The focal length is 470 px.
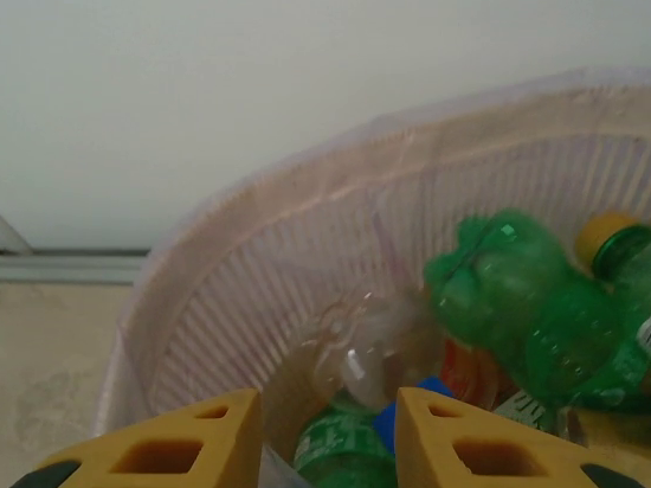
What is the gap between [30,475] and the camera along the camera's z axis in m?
0.061

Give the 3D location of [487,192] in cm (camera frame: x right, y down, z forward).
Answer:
(7.1, -2.3, 20.4)

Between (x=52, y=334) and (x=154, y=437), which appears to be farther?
(x=52, y=334)

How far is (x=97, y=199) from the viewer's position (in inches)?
24.46

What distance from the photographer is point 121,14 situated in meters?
0.413

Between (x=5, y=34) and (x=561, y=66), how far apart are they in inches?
20.23

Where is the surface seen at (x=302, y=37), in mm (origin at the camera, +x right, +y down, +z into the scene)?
(-20, -179, 403)

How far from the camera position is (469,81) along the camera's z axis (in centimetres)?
40.8

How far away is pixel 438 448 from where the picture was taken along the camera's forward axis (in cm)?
6.8

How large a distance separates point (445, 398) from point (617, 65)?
1.324ft

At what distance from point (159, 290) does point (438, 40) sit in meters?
0.320

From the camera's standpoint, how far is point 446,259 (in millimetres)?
216

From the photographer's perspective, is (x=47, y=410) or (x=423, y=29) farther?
(x=47, y=410)

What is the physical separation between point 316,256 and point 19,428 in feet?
1.428

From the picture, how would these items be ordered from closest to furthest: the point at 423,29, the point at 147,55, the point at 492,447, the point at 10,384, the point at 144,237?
1. the point at 492,447
2. the point at 423,29
3. the point at 147,55
4. the point at 10,384
5. the point at 144,237

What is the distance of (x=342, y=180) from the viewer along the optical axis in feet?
0.633

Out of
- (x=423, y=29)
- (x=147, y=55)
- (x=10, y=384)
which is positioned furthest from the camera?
(x=10, y=384)

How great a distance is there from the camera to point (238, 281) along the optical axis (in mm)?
208

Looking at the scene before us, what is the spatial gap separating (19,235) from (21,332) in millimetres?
238

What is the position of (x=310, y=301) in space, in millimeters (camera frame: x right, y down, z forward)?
(-7, 28, 229)

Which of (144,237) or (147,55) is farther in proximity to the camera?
(144,237)

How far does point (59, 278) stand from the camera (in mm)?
600

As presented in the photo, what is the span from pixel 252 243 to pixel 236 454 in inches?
5.28
